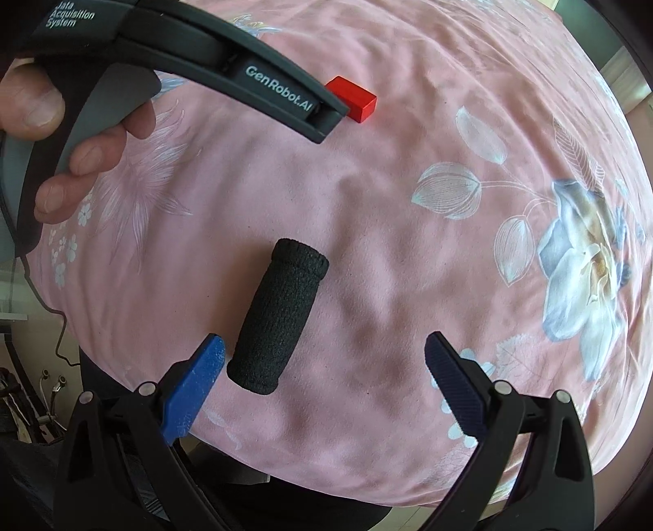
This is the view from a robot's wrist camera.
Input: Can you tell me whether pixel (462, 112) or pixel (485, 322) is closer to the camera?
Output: pixel (485, 322)
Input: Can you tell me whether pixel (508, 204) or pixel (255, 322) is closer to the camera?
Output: pixel (255, 322)
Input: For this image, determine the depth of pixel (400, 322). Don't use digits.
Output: fifteen centimetres
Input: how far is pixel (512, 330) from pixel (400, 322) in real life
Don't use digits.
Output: nine centimetres
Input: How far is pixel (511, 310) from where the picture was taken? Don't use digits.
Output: fourteen centimetres
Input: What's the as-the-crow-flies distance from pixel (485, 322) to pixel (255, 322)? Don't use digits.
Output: fourteen centimetres
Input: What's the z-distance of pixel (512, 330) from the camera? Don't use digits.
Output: fourteen centimetres
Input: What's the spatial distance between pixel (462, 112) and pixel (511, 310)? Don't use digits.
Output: seventeen centimetres
